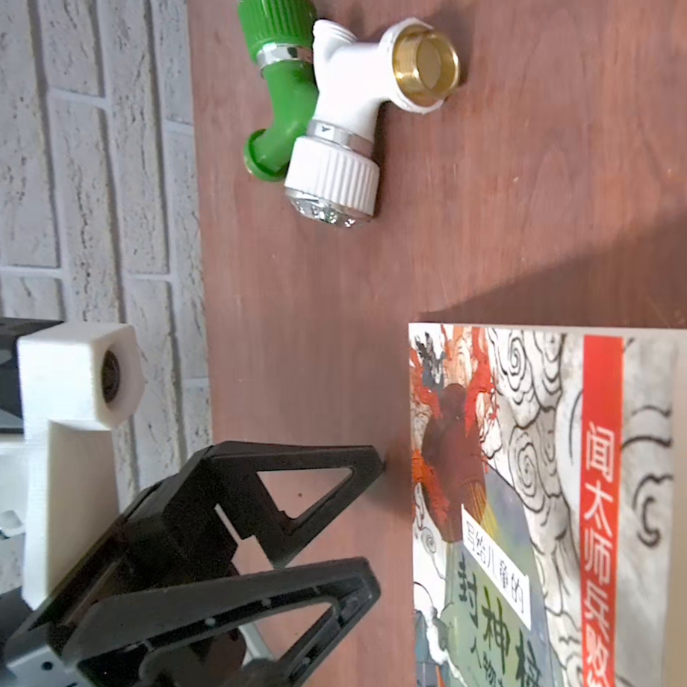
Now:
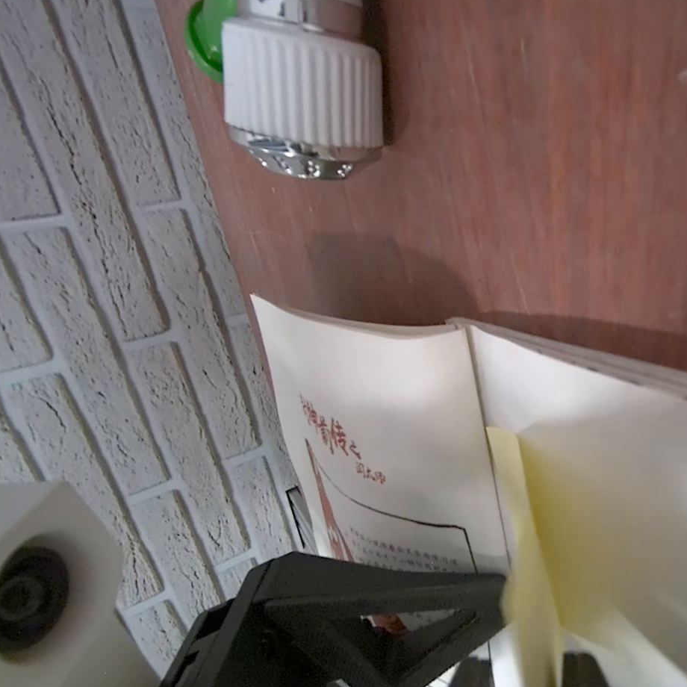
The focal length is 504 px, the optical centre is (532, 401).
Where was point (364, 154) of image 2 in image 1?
[362, 215]
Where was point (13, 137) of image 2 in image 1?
[39, 202]
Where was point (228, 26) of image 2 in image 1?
[301, 139]
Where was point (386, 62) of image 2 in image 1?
[382, 172]
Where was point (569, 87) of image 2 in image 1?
[473, 185]
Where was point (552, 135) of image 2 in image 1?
[465, 207]
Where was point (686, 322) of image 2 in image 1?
[516, 285]
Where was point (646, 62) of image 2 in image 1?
[502, 175]
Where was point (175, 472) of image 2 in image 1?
hidden
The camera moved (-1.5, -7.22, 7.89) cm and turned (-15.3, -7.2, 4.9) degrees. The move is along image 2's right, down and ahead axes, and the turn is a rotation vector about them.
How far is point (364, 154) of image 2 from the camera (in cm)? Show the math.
In image 1: (362, 215)
Lens distortion: small, but non-square pixels can throw off triangulation
Depth ≈ 13.3 cm
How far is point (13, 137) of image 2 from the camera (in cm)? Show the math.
In image 1: (39, 202)
Lens distortion: small, but non-square pixels can throw off triangulation
Depth ≈ 42.0 cm
